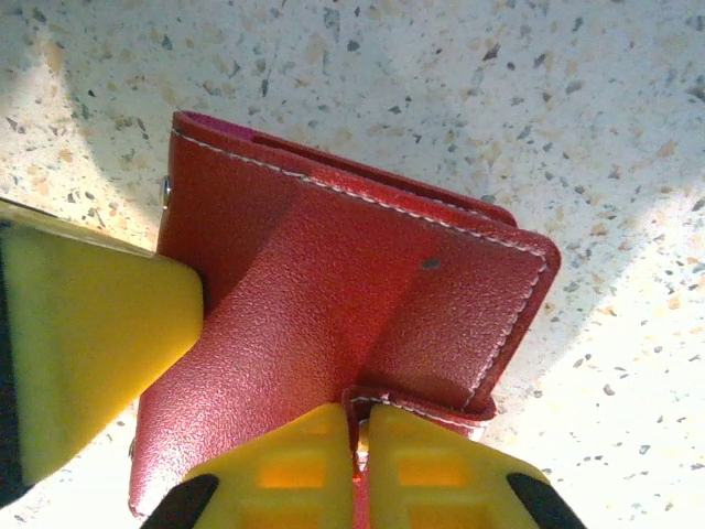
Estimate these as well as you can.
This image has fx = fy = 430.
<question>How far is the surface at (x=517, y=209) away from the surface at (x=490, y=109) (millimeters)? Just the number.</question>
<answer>22</answer>
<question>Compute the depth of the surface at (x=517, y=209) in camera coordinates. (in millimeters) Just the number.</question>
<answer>92</answer>
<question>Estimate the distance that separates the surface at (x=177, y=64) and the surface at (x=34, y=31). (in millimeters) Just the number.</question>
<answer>29</answer>
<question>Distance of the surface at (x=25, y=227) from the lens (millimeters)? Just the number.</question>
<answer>53</answer>
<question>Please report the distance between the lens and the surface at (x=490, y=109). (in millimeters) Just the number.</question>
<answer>84</answer>
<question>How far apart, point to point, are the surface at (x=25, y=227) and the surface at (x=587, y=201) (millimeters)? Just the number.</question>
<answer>97</answer>
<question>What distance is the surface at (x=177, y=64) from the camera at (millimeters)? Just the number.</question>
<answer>86</answer>
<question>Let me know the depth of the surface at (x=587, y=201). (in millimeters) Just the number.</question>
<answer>90</answer>
